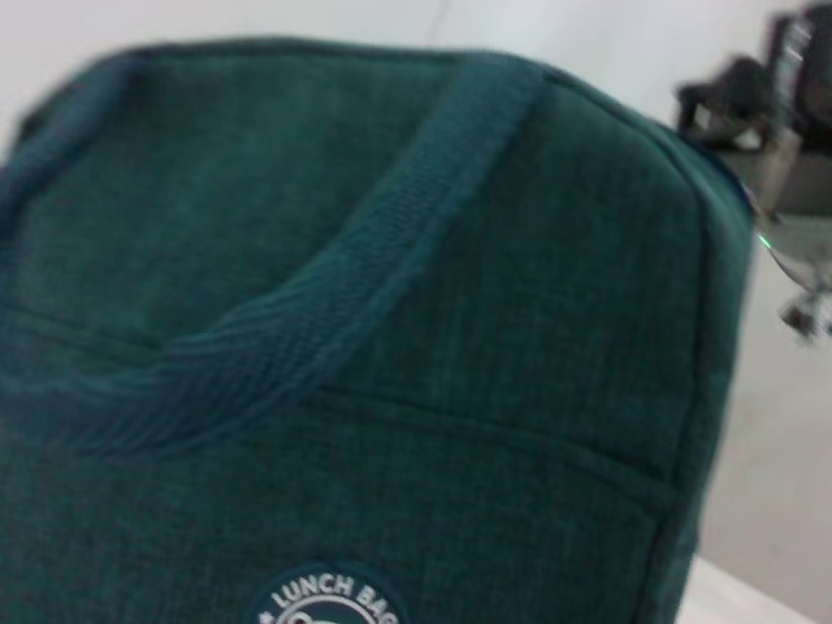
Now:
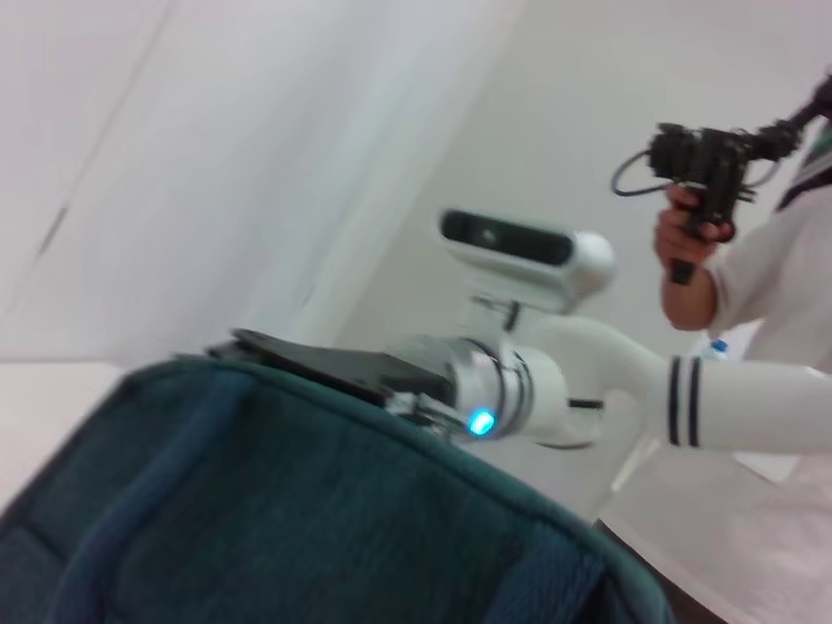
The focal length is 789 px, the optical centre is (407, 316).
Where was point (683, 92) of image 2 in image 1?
out of view
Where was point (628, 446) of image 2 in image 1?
out of view
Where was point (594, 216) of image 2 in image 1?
out of view
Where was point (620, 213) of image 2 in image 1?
out of view
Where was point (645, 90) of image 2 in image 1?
out of view
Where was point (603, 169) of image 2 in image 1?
out of view
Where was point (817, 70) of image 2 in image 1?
out of view
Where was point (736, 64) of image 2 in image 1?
out of view
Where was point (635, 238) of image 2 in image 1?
out of view
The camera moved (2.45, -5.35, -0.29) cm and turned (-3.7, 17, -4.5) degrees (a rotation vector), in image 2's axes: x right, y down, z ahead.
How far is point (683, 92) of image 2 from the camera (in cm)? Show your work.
Match in image 1: out of view, so can't triangulate
Estimated depth ≈ 158.3 cm
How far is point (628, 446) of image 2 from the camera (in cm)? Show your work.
Match in image 1: out of view, so can't triangulate
Estimated depth ≈ 175.6 cm
